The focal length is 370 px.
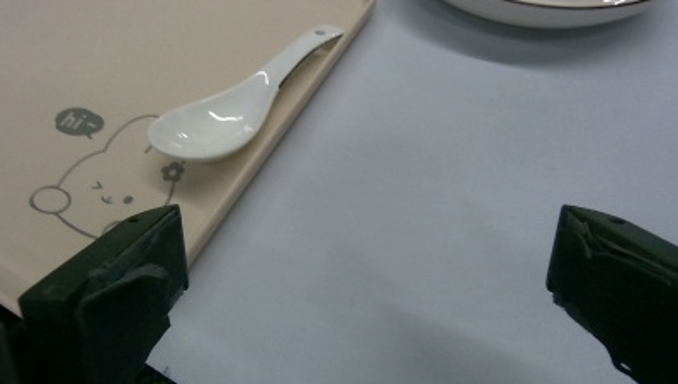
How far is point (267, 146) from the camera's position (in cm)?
17.9

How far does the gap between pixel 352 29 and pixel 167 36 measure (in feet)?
0.41

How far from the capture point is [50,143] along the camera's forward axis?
197mm

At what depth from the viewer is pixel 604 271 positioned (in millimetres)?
73

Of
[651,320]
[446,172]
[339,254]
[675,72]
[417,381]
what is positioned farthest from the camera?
[675,72]

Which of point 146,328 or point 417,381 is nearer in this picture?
point 146,328

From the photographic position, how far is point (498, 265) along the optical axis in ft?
0.50

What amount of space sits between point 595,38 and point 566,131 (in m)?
0.08

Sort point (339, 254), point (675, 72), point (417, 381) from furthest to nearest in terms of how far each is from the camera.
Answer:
point (675, 72) → point (339, 254) → point (417, 381)

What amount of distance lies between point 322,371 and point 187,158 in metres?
0.10

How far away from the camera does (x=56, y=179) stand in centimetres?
18.3

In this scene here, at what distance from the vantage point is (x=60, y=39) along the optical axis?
0.815 feet

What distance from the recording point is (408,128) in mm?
194

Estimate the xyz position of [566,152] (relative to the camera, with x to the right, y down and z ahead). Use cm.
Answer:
(11.2, -2.0, 18.3)

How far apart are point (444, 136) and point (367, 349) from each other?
0.11 meters

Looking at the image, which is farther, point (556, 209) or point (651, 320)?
point (556, 209)

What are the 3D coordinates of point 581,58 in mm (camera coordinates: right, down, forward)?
(142, -78, 217)

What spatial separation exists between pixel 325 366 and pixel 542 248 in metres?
0.10

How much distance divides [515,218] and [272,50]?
169 millimetres

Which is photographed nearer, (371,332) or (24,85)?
(371,332)

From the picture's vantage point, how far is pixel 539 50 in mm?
222

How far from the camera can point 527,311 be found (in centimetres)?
14.4

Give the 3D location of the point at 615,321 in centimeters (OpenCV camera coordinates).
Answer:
(5.4, 2.5, 7.2)
